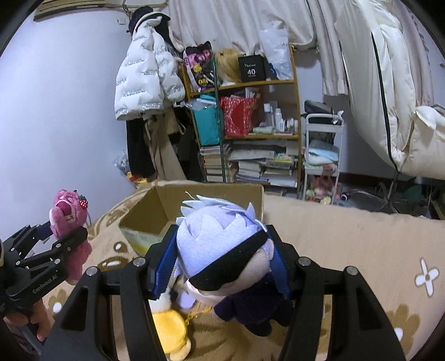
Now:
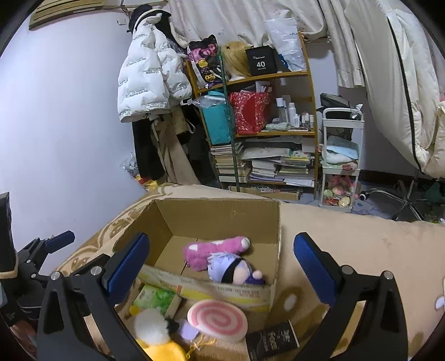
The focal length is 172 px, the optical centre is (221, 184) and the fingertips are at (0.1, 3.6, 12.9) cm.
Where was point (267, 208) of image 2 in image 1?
[252, 192]
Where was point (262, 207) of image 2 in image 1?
[248, 192]
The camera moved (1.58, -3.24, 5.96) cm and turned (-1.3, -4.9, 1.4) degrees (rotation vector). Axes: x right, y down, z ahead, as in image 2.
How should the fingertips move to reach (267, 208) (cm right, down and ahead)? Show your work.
Same point in image 1: (252, 192)
Lens distortion: small
Without the rotation = (252, 192) rotated by (1.3, 4.9, -1.4) degrees = (268, 187)
Parallax in y = 187 - 208 = -21 px
Pixels from centre = 187 - 184 = 3 px
Depth = (focal length × move down - pixels from centre × move ahead) / parallax = (172 × (-3.24) - 3 × 5.96) / (-21) = (-557.28 - 17.88) / (-21) = -575.16 / (-21) = 27.4 cm
Right of the camera ≈ 7.5 cm
Down from the camera ≈ 4.0 cm
Offset = (right, down, depth) - fingertips = (7.5, 4.0, 27.4) - (0.1, 3.6, 12.9) = (7.4, 0.4, 14.5) cm
Is that point where the fingertips would close? no
